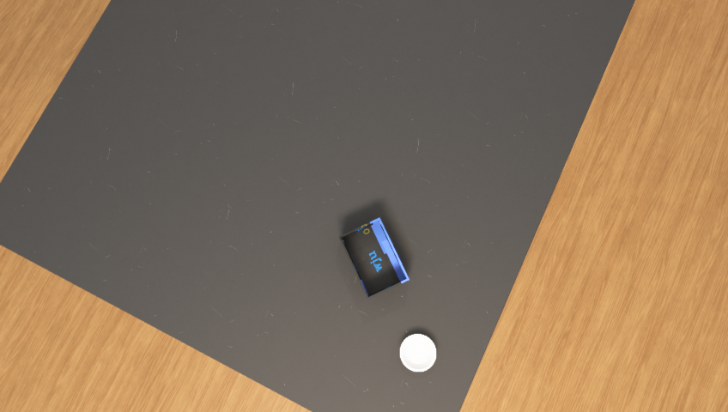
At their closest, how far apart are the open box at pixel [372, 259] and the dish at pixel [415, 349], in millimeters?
76
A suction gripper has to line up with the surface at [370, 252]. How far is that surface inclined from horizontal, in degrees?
0
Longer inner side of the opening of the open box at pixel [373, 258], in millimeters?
96
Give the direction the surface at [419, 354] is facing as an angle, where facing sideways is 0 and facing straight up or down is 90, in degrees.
90
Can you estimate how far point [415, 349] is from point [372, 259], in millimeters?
148
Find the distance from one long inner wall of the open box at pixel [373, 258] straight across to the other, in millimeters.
62
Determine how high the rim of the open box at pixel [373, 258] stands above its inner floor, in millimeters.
30
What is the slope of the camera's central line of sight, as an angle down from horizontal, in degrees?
81
